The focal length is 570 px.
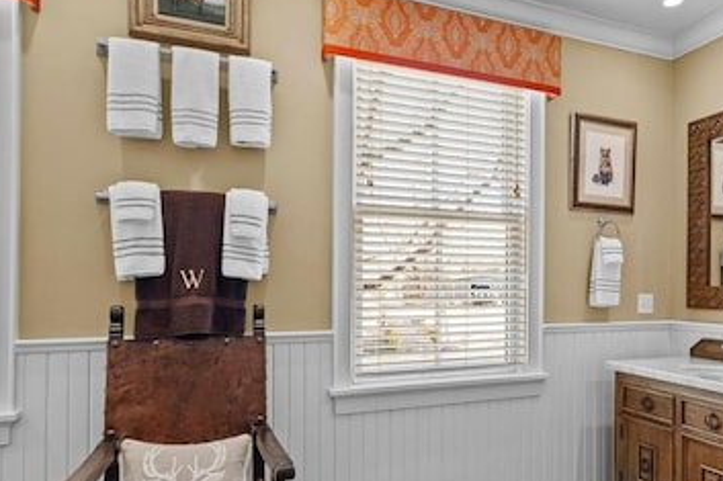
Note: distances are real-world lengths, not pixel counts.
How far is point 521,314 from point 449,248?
56cm

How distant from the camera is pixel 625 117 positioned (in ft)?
10.6

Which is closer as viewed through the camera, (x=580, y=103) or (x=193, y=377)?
(x=193, y=377)

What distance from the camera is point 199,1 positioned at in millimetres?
2640

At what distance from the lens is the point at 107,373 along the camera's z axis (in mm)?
2260

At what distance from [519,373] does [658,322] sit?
3.37 ft

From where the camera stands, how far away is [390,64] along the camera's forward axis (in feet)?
9.31

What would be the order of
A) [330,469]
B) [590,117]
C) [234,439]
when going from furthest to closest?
[590,117]
[330,469]
[234,439]

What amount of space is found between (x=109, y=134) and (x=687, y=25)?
3.06 meters

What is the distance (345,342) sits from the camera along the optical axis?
2679 mm

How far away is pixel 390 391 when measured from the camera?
2.68 metres

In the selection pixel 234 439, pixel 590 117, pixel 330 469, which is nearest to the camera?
pixel 234 439

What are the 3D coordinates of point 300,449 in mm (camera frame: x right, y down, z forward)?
(-270, 961, 2577)

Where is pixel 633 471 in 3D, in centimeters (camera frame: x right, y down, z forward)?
(140, 119, 262)

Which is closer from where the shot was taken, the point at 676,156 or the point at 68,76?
the point at 68,76

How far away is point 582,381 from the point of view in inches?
120

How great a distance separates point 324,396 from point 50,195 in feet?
4.43

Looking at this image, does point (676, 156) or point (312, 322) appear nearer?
point (312, 322)

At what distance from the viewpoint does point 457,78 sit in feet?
9.73

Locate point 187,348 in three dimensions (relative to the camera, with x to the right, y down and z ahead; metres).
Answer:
(-0.67, 0.44, 2.34)

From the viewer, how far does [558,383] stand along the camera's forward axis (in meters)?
2.99

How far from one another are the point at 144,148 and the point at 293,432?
1.35 m

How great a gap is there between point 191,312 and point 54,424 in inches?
25.8
